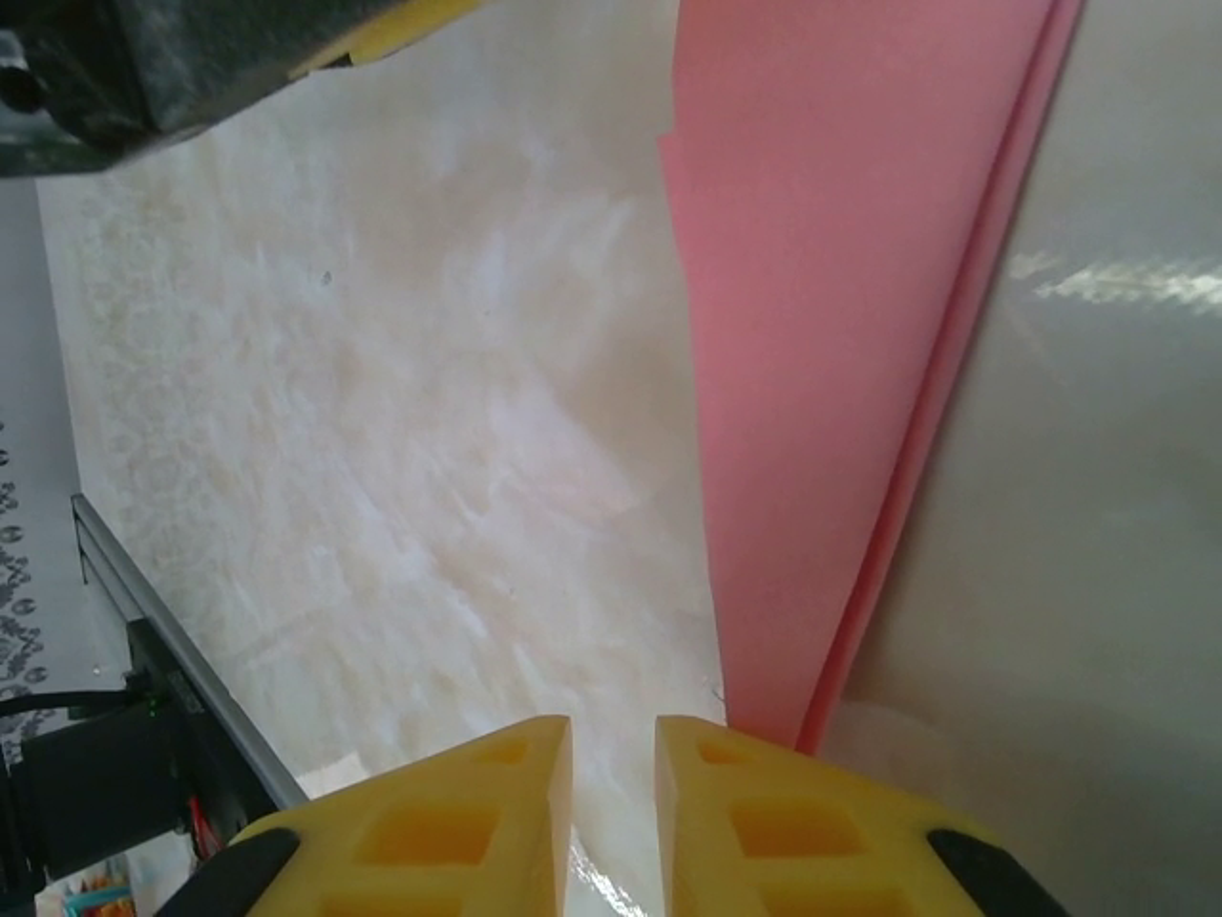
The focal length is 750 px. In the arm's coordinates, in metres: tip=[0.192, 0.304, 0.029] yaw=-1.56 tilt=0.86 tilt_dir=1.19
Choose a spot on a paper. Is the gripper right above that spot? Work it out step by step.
Paper: at (846, 153)
Going straight down, the gripper lands at: (718, 699)
Error right in the image ≈ 0.020 m
Error up in the image ≈ 0.070 m
Image right, in the arm's axes = (cos(yaw), sin(yaw)) = (cos(-1.56), sin(-1.56)) = (0.011, -1.000)
Image up, in the arm's axes = (-sin(yaw), cos(yaw)) = (1.000, 0.011)
Move = error right × image right + error up × image up = 0.020 × (0.011, -1.000) + 0.070 × (1.000, 0.011) = (0.070, -0.019) m
Target = tip + move = (0.192, 0.304) + (0.070, -0.019) = (0.262, 0.285) m
Length of the move = √(0.070² + (-0.019)²) = 0.073 m
Lined up (within 0.02 m)? 0.073 ≥ 0.02, so no
